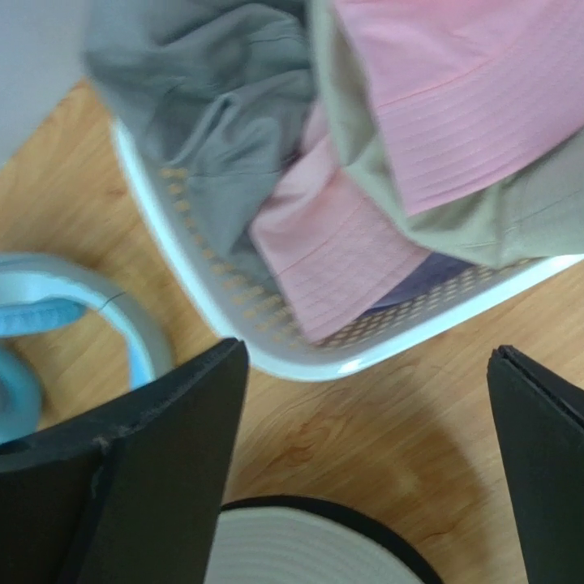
Input: If the photo is flipped horizontally, on which side of the pink hat at (501, 85) would the grey hat at (196, 85) appear: left or right?
Output: right
Input: Swinging the camera right or left would put the lavender scrap at (427, 273) closer to the centre of view. Which is it?
Output: right
Input: Which direction, left or right, is a sideways-moving arm going if it passes over the lavender scrap at (427, 273) before the grey hat at (196, 85)?
Output: left
Input: If the tan hat at (538, 207) were reflected across the gripper in the camera view, which side of the gripper would it end up on, left or right?
Output: left
